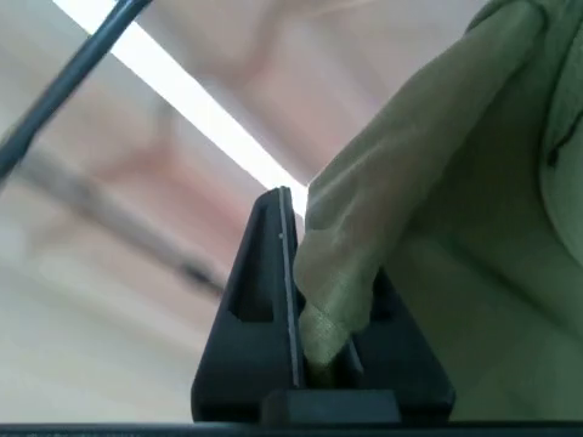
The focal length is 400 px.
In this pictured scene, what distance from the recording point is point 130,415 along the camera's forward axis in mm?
1074

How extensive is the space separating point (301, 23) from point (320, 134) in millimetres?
189

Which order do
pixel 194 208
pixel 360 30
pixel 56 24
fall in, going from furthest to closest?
pixel 194 208, pixel 360 30, pixel 56 24

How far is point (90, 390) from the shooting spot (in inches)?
38.46

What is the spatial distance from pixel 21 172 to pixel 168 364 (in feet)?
1.96

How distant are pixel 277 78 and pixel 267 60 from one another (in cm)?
3.4

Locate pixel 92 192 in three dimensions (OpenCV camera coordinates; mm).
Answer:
(-333, -44, 644)

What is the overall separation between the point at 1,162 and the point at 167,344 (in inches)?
25.53

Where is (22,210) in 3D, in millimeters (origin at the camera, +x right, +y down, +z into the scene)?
(-461, -13, 649)

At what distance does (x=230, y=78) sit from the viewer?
0.62m

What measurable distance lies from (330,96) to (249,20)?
0.594 ft

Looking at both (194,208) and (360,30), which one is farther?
(194,208)

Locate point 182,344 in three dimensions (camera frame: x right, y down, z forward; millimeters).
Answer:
(-269, 310, 963)

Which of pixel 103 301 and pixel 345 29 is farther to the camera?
pixel 103 301

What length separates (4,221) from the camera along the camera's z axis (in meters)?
0.64

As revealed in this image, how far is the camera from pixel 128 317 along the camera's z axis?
0.85m

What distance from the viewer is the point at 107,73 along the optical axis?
558 millimetres

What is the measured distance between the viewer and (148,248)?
78.4 cm

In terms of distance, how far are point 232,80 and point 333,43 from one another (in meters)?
0.17

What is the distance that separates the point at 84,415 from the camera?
3.338 ft

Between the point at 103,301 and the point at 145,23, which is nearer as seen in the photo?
the point at 145,23

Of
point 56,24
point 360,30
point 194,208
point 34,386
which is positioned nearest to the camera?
point 56,24

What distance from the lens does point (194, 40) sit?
1.887 ft
